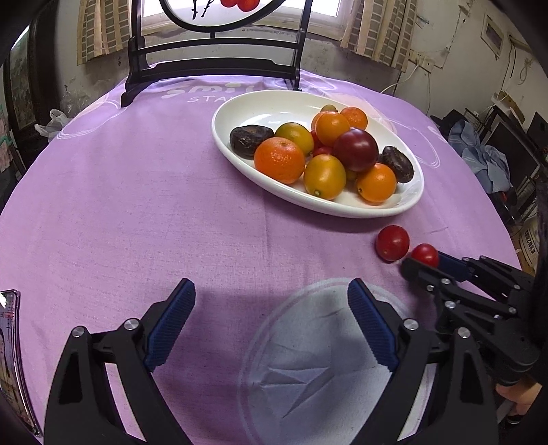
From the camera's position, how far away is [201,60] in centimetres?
31.4

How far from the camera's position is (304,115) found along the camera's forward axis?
0.281 m

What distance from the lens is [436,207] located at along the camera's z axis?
22.0cm

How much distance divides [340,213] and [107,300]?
7.24 inches

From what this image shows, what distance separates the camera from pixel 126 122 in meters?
0.238

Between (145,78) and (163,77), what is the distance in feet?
0.152

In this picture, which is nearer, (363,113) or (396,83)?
(363,113)

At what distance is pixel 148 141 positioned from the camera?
21.5cm

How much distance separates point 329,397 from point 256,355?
0.057 metres

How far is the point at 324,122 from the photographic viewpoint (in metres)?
0.177

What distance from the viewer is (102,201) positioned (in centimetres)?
15.7

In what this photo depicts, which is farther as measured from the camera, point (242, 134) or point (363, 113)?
point (363, 113)

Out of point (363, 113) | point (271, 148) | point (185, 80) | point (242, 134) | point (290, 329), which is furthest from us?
point (185, 80)

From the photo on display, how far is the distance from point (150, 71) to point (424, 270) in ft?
1.830

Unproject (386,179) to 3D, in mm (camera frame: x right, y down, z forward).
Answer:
(104, -42, 168)

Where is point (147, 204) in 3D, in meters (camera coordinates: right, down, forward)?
(-0.110, -0.019, 0.164)

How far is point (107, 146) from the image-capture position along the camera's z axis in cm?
20.2
